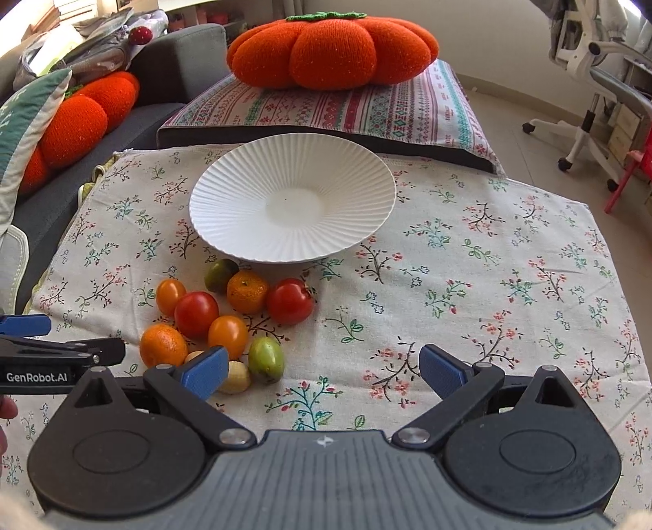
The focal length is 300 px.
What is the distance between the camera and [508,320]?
0.244 meters

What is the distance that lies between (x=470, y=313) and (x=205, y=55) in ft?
2.436

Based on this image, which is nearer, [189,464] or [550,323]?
[189,464]

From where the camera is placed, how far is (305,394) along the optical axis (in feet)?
0.701

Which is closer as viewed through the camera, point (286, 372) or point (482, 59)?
point (286, 372)

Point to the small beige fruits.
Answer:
(238, 377)

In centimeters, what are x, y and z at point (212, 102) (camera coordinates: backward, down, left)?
(-43.6, -30.1, 19.1)

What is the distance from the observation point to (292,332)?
0.248 meters

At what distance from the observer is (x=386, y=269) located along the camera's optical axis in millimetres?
284

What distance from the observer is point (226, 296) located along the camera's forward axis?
27.1 centimetres

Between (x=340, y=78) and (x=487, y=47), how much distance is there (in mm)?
1802

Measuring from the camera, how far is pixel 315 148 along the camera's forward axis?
1.168 feet

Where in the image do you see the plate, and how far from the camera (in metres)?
(227, 195), 0.319 metres

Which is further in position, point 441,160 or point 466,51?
point 466,51

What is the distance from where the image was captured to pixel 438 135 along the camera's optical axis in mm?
364

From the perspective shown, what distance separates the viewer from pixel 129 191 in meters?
0.371

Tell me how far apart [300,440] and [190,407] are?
0.030 meters

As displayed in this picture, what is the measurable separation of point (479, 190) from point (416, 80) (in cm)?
28.2

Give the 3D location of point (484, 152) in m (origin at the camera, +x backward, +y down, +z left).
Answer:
(-0.349, -0.171, -0.223)
